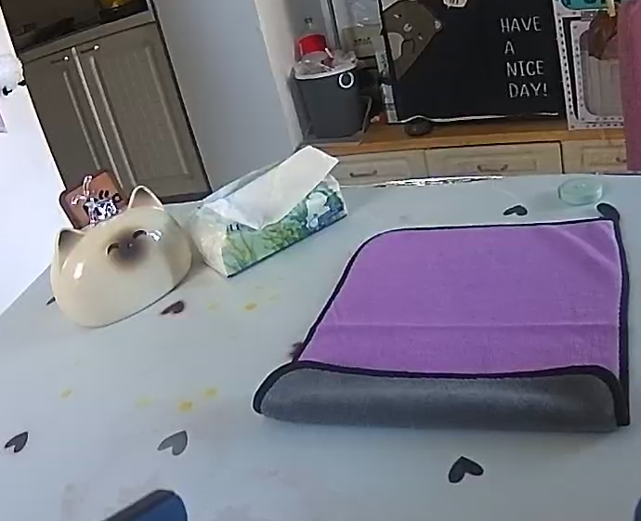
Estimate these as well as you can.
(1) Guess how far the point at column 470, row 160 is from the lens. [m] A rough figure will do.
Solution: 2.4 m
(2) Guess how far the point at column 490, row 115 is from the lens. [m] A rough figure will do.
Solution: 2.4 m
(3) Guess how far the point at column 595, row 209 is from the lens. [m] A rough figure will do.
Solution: 0.7 m
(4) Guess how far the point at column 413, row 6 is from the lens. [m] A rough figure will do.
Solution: 2.3 m
